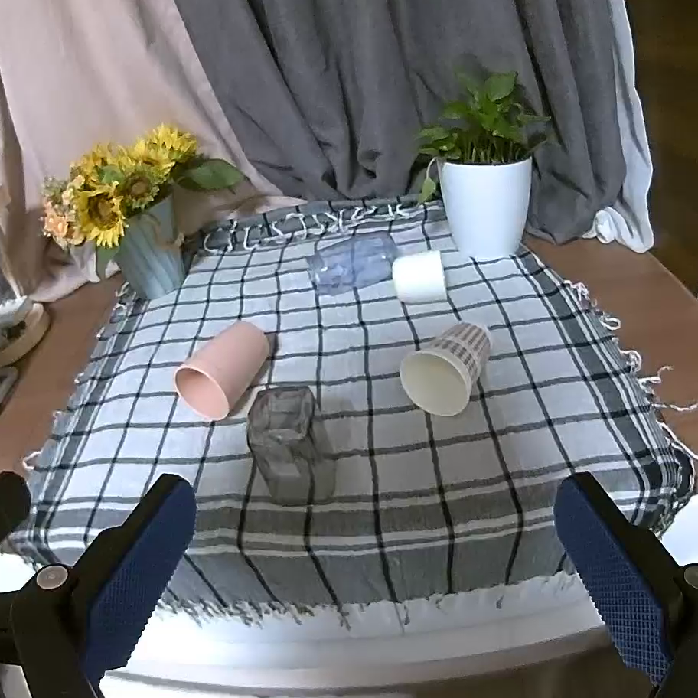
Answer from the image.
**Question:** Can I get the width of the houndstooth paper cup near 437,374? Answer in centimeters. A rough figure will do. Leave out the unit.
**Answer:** 6

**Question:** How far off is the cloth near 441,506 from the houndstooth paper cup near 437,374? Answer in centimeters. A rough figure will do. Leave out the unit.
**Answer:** 13

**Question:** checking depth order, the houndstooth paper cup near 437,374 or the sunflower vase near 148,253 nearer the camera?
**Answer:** houndstooth paper cup

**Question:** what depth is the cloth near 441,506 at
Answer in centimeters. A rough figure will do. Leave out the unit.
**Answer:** 38

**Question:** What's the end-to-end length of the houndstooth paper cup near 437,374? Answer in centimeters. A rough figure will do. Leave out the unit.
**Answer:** 10

